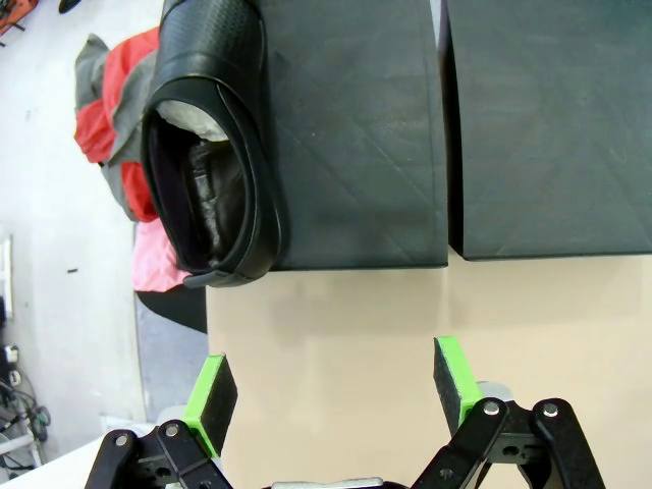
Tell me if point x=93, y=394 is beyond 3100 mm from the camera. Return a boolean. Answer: False
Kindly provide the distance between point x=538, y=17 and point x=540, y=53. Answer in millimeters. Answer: 32 mm
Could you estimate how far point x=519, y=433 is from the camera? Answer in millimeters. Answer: 82 mm
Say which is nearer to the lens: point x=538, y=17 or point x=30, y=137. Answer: Point x=538, y=17
